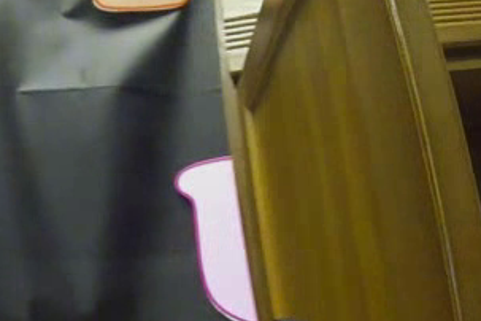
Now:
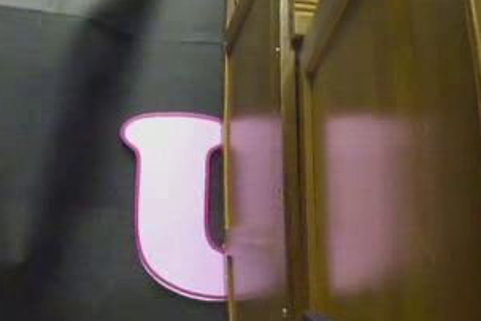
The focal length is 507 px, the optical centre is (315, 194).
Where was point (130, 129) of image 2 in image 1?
[183, 180]
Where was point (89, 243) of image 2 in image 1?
[160, 288]
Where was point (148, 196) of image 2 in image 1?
[206, 239]
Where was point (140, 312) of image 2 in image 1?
out of view
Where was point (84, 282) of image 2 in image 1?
out of view
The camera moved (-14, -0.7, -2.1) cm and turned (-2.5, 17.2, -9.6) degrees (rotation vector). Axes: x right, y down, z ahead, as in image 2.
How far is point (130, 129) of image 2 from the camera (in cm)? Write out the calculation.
Same point in image 1: (183, 180)
Lens distortion: too large to triangulate
Depth ≈ 65.7 cm
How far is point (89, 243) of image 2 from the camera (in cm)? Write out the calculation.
Same point in image 1: (160, 288)
Lens distortion: too large to triangulate
Depth ≈ 61.3 cm
